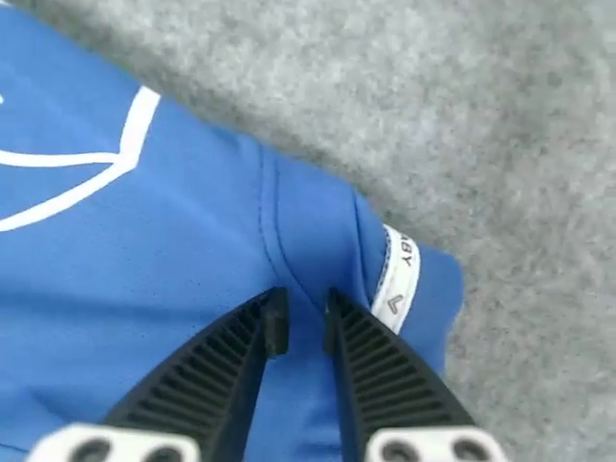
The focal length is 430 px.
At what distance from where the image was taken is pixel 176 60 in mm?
116

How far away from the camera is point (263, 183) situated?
0.386 feet

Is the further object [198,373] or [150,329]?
[150,329]

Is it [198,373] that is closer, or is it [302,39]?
[198,373]

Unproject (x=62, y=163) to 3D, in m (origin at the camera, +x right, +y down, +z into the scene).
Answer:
(-0.065, -0.017, 0.110)

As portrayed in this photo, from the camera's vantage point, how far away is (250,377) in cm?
10.2

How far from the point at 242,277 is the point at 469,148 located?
76mm

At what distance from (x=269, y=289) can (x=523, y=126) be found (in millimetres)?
88

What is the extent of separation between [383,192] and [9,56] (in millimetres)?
101

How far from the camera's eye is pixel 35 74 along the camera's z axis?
4.12 inches

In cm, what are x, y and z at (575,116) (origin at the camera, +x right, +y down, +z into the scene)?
(7.7, -3.4, 13.0)

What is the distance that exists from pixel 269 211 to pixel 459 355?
77 mm

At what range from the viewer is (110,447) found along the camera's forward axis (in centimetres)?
7.0

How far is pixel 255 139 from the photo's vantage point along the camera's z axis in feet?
0.391

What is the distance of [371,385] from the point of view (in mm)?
92

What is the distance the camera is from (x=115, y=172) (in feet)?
0.369

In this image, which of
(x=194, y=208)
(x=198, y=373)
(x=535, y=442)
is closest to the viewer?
(x=198, y=373)

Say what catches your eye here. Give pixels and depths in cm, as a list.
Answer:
- white neck label (397, 279): 12.3 cm
